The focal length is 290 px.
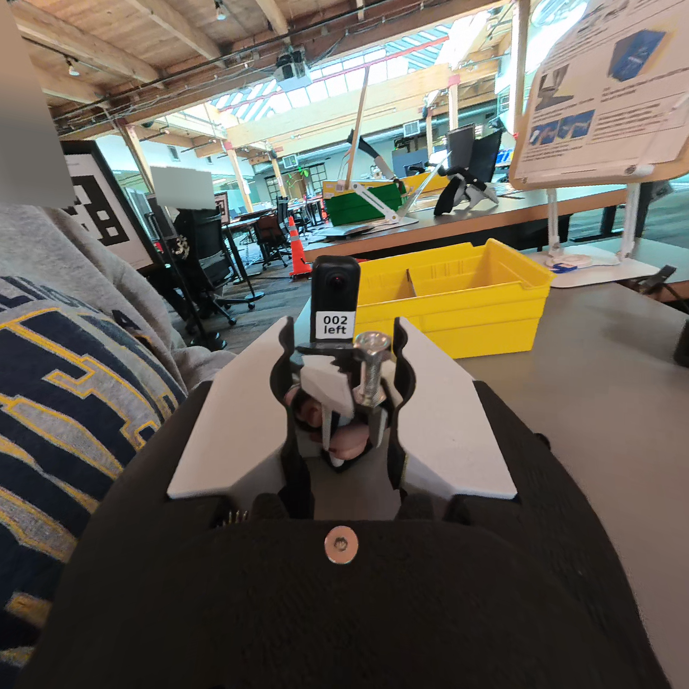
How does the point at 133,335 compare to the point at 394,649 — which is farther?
the point at 133,335

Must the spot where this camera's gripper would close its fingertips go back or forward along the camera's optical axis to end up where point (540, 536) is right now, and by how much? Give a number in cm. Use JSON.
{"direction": "back", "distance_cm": 9.9}

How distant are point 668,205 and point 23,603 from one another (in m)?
4.851

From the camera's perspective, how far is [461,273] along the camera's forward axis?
511mm

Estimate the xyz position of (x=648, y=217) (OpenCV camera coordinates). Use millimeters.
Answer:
(2997, -1249, 2846)

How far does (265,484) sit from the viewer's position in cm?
6.9

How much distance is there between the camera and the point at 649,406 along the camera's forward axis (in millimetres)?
265

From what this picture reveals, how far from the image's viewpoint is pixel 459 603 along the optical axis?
43 mm

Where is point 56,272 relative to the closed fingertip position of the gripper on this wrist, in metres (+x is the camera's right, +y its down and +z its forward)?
(-0.230, -0.045, 0.078)

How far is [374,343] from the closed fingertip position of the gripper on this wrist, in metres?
0.031

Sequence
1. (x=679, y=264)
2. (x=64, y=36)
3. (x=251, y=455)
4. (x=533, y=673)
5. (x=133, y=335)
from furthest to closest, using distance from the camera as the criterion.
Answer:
(x=64, y=36) > (x=679, y=264) > (x=133, y=335) > (x=251, y=455) > (x=533, y=673)

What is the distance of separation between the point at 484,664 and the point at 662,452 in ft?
0.990

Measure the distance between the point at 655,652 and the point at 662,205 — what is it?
4.674 m

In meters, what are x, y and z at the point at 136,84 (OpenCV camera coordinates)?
(-3.401, -4.254, 4.736)

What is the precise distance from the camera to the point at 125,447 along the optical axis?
186 mm

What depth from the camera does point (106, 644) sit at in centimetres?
4.0

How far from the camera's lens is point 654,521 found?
189mm

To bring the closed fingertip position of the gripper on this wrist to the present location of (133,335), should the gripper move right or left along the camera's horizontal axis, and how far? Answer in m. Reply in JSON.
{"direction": "left", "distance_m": 0.199}

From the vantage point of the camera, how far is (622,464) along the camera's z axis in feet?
0.740

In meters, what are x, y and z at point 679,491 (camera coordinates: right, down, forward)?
(0.233, 0.103, 0.201)

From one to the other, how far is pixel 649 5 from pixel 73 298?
0.781m

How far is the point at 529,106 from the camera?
57.8 centimetres

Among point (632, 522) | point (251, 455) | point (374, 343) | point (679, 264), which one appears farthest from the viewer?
point (679, 264)

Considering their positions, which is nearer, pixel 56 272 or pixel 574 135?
pixel 56 272

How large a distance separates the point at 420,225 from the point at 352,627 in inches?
30.81

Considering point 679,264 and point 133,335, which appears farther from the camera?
point 679,264

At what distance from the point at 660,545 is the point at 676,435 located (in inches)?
4.22
